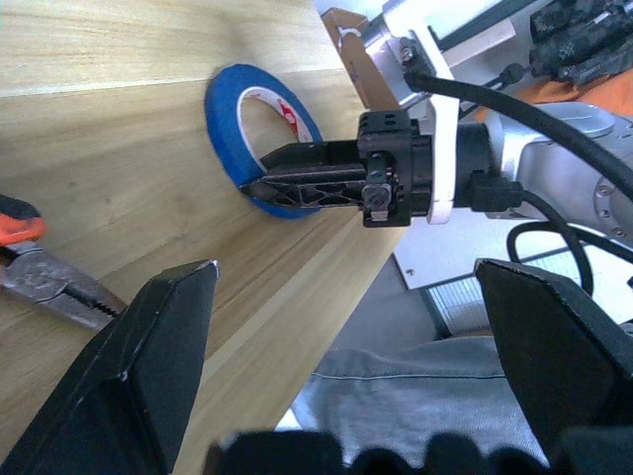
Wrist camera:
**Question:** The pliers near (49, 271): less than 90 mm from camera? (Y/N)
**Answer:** N.

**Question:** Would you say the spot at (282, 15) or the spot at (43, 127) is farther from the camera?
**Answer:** The spot at (282, 15).

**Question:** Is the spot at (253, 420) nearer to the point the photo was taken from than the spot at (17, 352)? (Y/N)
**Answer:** N.

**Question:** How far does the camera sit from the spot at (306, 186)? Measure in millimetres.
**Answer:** 215 mm.

